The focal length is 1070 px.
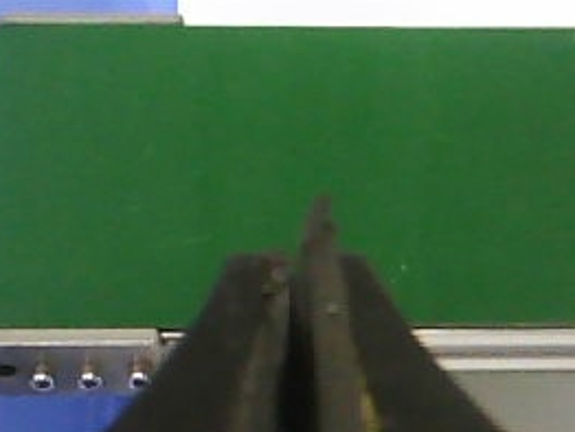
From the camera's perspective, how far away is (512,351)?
0.344 metres

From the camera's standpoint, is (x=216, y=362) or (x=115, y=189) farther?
(x=115, y=189)

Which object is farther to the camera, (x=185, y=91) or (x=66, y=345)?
(x=185, y=91)

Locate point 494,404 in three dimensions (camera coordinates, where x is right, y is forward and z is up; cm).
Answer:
(7.4, 39.9, -6.7)

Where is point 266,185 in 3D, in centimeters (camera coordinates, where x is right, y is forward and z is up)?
(-0.7, 37.5, 1.1)

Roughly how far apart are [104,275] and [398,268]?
9.4cm

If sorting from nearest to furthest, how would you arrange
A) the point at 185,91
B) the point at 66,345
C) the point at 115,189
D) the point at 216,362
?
1. the point at 216,362
2. the point at 66,345
3. the point at 115,189
4. the point at 185,91

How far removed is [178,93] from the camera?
40.5 cm

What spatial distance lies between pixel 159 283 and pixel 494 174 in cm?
12.4

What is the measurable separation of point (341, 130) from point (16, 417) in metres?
0.151

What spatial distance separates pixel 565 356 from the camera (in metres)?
0.350

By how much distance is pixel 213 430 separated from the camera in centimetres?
8.2

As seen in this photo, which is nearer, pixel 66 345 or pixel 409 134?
pixel 66 345

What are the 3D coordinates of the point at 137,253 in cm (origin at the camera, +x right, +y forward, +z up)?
(-4.9, 35.3, -1.2)

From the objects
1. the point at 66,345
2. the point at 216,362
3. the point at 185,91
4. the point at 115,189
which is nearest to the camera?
the point at 216,362

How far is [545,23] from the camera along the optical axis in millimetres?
546

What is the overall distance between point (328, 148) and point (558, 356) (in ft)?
0.348

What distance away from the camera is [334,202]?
1.218ft

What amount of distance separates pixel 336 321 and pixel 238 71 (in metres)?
0.320

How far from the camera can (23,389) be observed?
0.339 m

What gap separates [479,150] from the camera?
389 mm

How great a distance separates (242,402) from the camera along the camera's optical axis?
3.40 inches

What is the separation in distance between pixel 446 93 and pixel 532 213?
6.5cm
